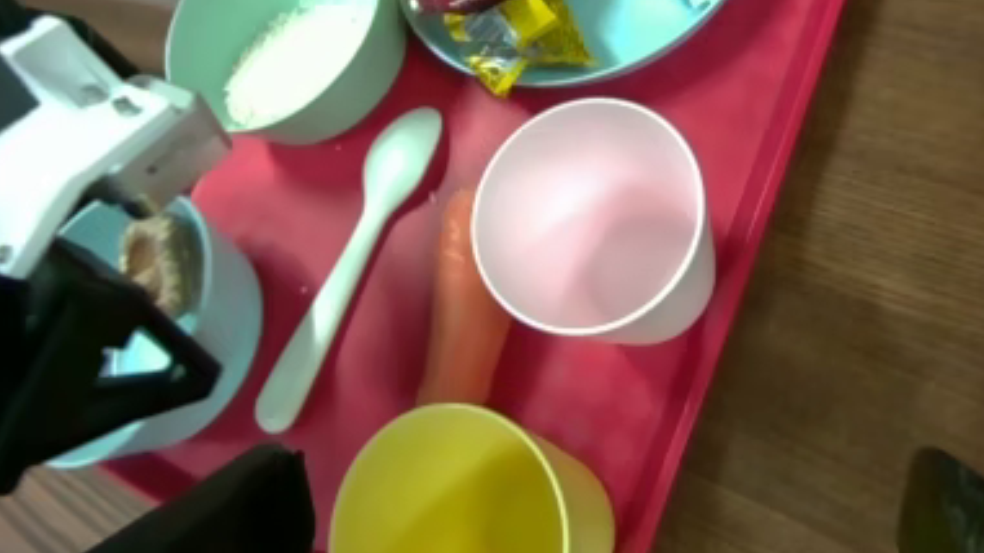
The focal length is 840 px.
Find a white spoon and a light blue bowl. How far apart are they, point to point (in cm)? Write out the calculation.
White spoon: at (406, 143), depth ≈ 38.4 cm
Light blue bowl: at (636, 16), depth ≈ 37.5 cm
Offset in the image plane ≈ 11.9 cm
Depth offset = 38.4 - 37.5 = 0.9 cm
Straight-line distance = sqrt(offset in the image plane^2 + depth offset^2) = sqrt(11.9^2 + 0.9^2) = 11.9 cm
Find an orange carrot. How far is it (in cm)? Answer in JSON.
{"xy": [468, 319], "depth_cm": 32.0}
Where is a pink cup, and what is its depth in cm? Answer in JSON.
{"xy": [590, 210], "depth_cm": 32.7}
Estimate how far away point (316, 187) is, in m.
0.403
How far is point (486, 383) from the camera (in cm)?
32.4
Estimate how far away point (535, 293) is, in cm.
29.7
